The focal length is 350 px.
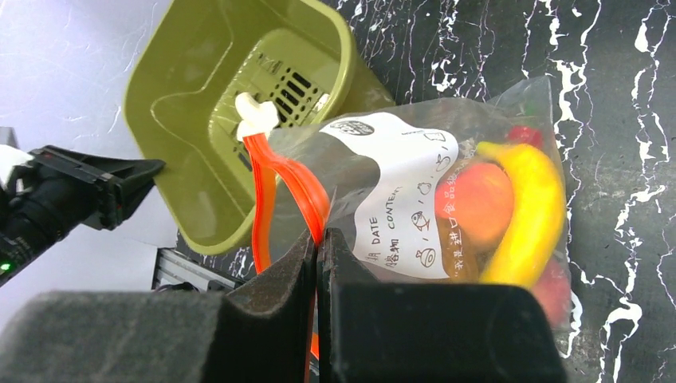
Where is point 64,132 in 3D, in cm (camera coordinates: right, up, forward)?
(-50.1, 11.5, 62.4)

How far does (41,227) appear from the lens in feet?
1.042

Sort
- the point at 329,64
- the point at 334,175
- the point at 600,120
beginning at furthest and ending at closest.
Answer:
the point at 329,64 → the point at 600,120 → the point at 334,175

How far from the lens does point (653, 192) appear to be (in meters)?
0.284

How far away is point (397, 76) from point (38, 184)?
1.385 feet

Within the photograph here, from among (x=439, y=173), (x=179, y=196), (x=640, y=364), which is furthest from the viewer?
(x=179, y=196)

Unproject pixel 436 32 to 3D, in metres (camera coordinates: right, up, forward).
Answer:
(0.122, 0.202, 0.427)

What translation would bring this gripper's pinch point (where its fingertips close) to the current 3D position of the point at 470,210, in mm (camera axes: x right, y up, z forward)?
(98, 7, 86)

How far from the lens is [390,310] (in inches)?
1.31

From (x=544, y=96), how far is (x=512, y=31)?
3.34 inches

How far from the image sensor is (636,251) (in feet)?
0.939

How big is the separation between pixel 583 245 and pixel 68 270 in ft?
2.697

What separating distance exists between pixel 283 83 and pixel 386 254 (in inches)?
17.41

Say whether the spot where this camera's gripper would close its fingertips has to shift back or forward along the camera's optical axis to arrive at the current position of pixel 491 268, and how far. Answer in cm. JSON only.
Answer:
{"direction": "forward", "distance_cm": 10.1}

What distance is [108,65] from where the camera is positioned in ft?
2.170

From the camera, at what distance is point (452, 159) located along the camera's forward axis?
0.678 ft

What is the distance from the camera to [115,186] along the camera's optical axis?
362 mm

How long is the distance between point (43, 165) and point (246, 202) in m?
0.233

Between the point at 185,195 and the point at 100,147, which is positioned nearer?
the point at 185,195

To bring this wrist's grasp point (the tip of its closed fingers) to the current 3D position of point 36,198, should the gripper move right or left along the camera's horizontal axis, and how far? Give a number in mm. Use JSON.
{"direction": "left", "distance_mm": 281}

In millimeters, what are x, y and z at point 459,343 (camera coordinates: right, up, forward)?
(11, -13, 31)

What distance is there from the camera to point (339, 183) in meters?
0.161

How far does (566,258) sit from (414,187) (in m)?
0.216

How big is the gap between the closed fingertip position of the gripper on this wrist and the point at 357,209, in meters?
0.025

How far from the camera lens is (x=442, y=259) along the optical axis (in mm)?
193

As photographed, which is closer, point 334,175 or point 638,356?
point 334,175
